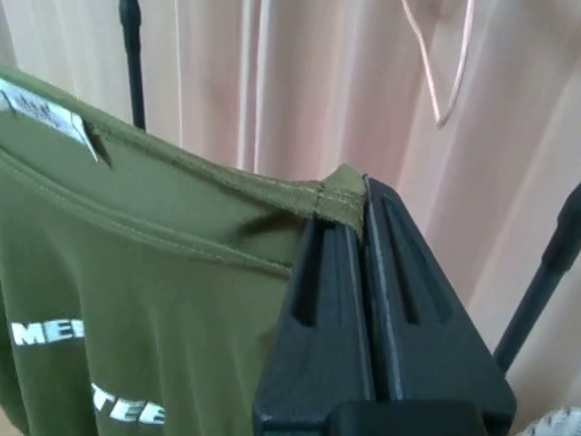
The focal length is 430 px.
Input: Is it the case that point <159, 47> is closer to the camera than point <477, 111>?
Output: No
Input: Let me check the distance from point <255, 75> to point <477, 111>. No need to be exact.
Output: Approx. 14 inches
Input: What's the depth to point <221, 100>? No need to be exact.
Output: Approx. 32 inches
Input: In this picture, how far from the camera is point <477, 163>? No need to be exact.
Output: Approx. 23 inches
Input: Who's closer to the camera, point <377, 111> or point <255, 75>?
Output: Point <377, 111>
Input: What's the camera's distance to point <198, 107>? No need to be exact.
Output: Approx. 33 inches
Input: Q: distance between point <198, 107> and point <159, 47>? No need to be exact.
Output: Approx. 6 inches
